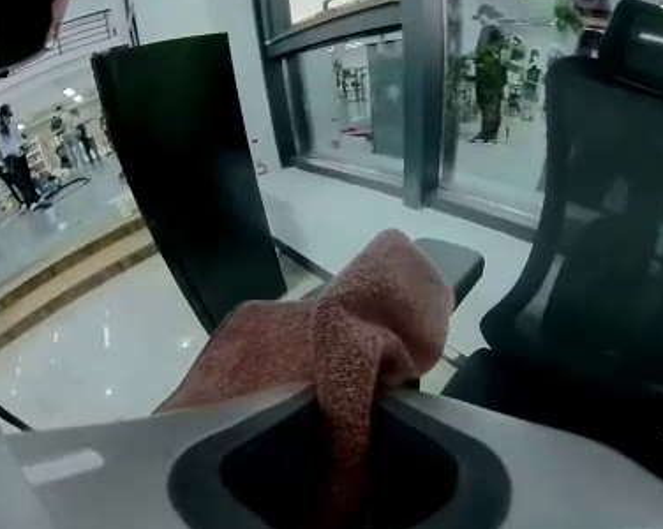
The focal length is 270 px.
camera distance: the spot at x=514, y=149 less than the spot at x=586, y=170?

no

Tell me the distance between the spot at x=351, y=69 and the spot at x=249, y=27. Measure in cm. No need to be exact.

62 cm

Is it the spot at x=466, y=224 or the spot at x=249, y=27 that's closer to the camera?

the spot at x=466, y=224

What distance separates the spot at x=450, y=224 from the camera, in cm? No need to be exact.

83 cm

Tell me how far into the scene the spot at x=304, y=46 sits, measured from the camera. Measure in cm. No need to be exact.

99 cm

Between the spot at x=304, y=46 and the spot at x=586, y=170, what's the distance, in cm? No need to be exact.

121 cm

Please compute the straight-line distance between the spot at x=466, y=224 and the spot at x=514, y=149. Measure in cm. No need to be exact.

29 cm

